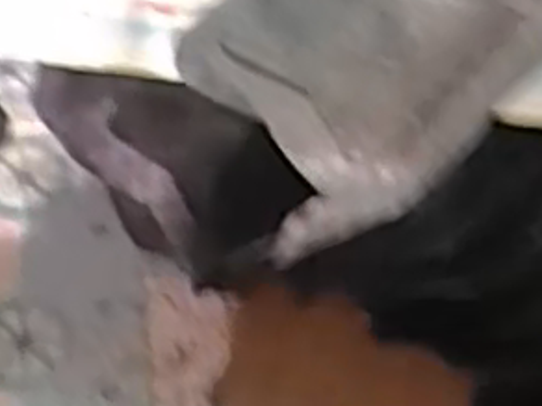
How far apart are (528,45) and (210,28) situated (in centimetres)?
11.1

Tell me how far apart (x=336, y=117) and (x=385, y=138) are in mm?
17

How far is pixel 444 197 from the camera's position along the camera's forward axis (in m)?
0.41

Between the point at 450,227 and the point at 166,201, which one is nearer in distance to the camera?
the point at 450,227

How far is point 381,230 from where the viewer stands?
0.40 m

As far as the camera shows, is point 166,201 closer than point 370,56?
No

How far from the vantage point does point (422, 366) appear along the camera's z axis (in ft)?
1.50

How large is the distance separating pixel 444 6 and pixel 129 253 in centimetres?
15.9

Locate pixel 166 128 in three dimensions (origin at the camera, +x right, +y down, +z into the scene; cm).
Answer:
(-4.2, -3.0, 49.5)

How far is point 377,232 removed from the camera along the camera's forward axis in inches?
15.76

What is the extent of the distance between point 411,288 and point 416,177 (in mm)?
38

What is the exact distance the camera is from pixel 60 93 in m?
0.50

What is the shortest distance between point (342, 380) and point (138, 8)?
0.15 meters

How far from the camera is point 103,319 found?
0.48 meters

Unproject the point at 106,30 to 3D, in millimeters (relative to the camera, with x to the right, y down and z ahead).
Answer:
(-58, -61, 425)

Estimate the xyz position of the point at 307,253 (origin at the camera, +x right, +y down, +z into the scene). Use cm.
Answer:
(1.2, 1.6, 40.2)

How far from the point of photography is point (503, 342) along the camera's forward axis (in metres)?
0.40

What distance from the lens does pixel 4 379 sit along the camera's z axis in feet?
1.49

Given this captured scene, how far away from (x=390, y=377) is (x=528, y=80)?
119 millimetres

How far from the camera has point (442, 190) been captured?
1.342 ft
